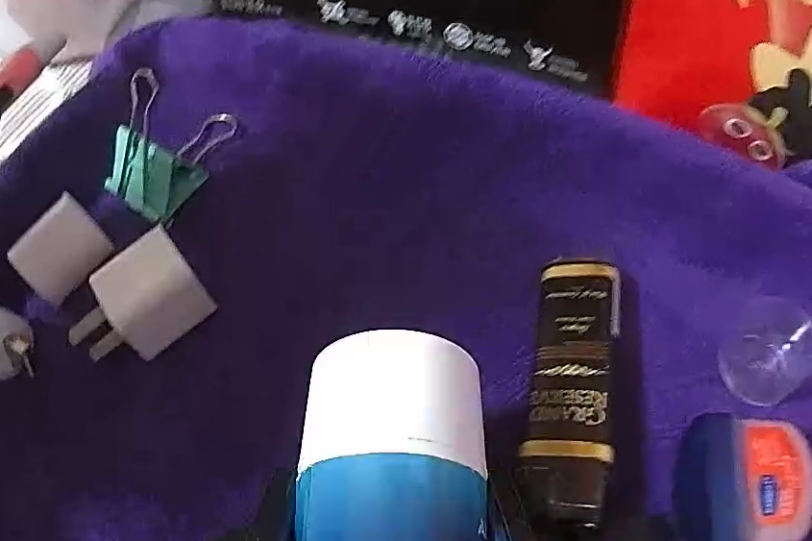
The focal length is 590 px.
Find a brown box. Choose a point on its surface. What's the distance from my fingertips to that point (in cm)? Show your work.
Where the fingertips would meet: at (395, 500), depth ≈ 12.9 cm
Brown box: at (572, 397), depth ≈ 13.9 cm
Ahead = object depth - fingertip depth = 13.9 - 12.9 = 1.0 cm
Right of the fingertips ≈ 4.3 cm
Down from the fingertips ≈ -2.2 cm
Straight-line distance = sqrt(ahead^2 + right^2 + down^2) = sqrt(1.0^2 + 4.3^2 + (-2.2)^2) = 4.9 cm
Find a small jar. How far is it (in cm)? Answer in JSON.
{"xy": [759, 483], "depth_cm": 11.6}
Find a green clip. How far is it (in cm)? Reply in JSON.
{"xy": [154, 175], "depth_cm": 19.7}
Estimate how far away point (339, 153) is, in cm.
20.6
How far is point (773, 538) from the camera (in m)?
0.113
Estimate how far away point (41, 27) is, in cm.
25.2
